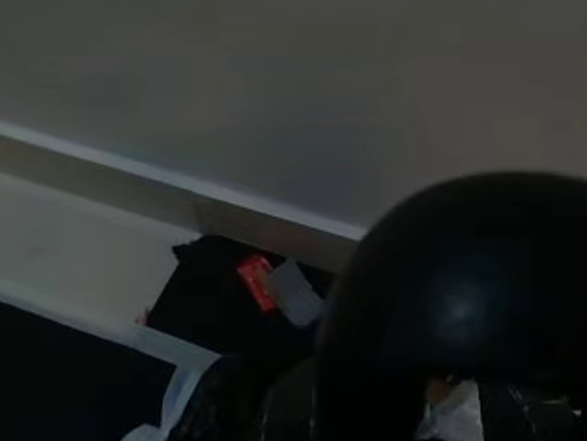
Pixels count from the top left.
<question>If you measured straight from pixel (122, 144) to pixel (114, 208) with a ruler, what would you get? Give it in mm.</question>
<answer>Roughly 118 mm.</answer>
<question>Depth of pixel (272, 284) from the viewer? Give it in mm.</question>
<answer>Roughly 829 mm.</answer>
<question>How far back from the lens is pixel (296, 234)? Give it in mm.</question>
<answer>Roughly 808 mm.</answer>
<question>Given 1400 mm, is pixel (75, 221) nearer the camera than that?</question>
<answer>Yes.</answer>
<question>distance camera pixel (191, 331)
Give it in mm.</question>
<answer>Roughly 811 mm.</answer>
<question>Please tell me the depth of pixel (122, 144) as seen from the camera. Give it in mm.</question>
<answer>Roughly 807 mm.</answer>
